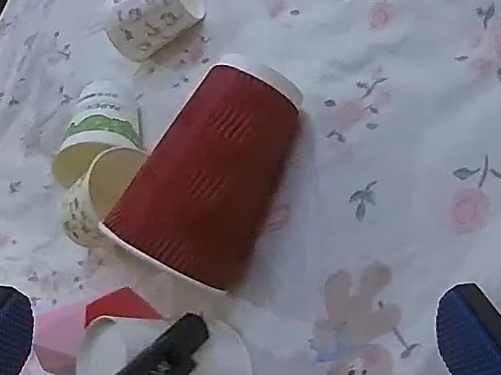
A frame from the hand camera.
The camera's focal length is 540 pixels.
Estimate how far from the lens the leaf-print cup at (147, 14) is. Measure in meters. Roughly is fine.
approx. 0.44m
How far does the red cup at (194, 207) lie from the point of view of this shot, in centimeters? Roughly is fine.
approx. 29cm
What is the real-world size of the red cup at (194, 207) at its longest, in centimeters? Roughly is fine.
approx. 13cm
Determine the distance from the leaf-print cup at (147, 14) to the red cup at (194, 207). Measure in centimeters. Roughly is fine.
approx. 21cm
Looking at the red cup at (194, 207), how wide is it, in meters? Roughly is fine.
approx. 0.07m
